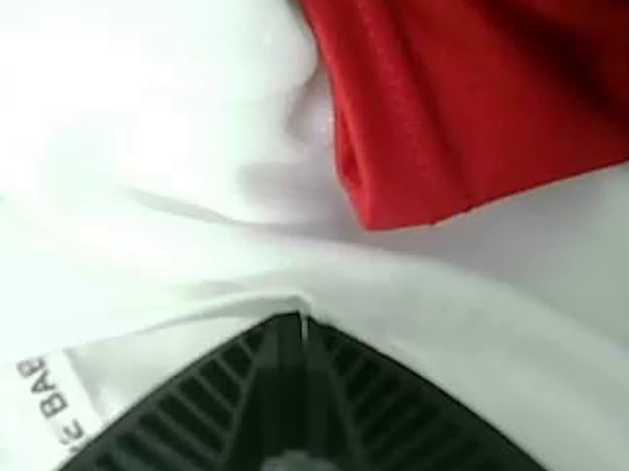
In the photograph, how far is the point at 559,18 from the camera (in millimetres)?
137

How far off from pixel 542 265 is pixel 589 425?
2.4 cm

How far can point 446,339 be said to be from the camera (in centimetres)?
13.0

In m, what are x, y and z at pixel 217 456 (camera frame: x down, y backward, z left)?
(0.025, -0.100, 0.011)

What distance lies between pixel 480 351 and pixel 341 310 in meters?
0.021

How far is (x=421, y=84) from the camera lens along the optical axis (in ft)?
0.430

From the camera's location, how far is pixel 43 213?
13.2 cm

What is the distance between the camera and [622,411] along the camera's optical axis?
129mm

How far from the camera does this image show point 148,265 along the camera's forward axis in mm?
130

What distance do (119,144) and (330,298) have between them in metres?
0.037

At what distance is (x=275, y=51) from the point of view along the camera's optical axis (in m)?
0.116

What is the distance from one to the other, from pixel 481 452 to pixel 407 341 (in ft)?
0.105

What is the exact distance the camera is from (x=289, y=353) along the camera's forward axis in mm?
120

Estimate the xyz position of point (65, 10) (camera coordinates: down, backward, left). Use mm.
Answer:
(-31, -121, 34)
